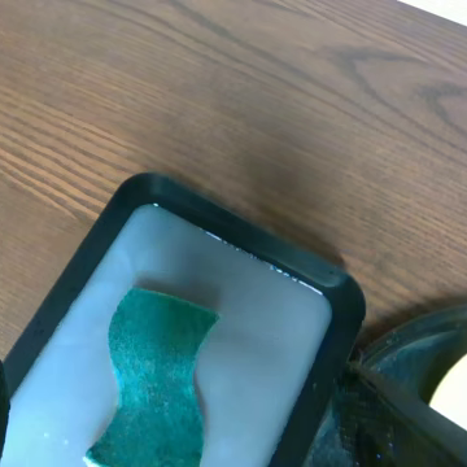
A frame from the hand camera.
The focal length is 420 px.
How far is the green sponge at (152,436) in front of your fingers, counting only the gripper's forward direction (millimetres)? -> Approx. 102 mm.
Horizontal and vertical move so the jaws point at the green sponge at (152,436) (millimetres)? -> Left 12 mm, down 148 mm.
